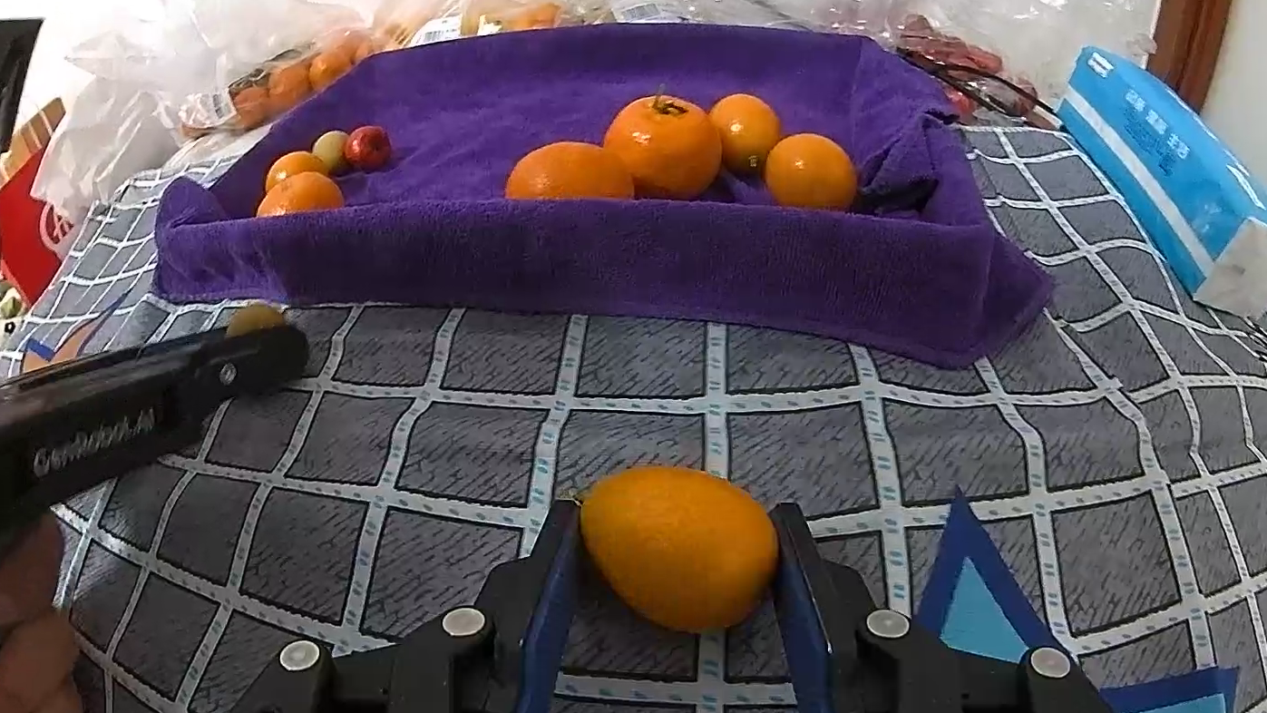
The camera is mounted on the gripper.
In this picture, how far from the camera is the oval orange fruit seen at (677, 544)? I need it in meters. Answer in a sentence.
The oval orange fruit seen at (677, 544) is at a depth of 0.097 m.
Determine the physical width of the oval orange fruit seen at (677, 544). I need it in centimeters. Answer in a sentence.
The physical width of the oval orange fruit seen at (677, 544) comes out to 3.7 cm.
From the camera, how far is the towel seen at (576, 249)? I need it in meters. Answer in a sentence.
The camera sees the towel seen at (576, 249) at a depth of 0.156 m.
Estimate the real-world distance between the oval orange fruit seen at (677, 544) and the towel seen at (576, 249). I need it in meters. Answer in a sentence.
The distance of the oval orange fruit seen at (677, 544) from the towel seen at (576, 249) is about 0.094 m.
